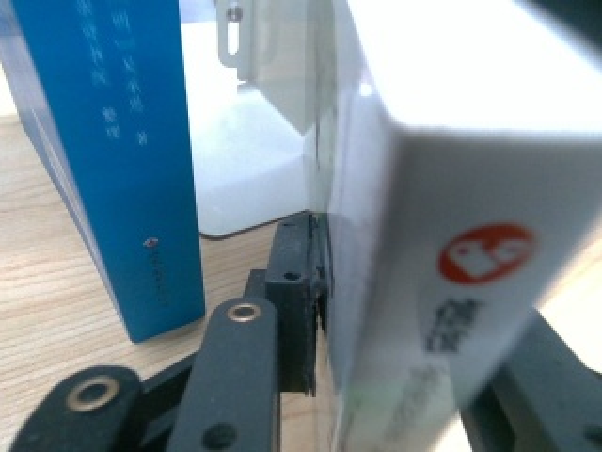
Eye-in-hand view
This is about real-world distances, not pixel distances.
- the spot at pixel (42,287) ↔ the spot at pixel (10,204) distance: 54mm.
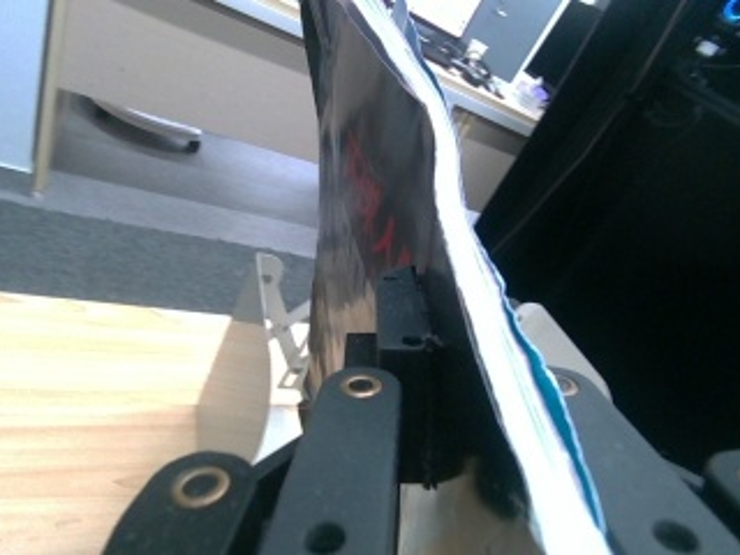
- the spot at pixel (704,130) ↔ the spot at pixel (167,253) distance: 1540mm.
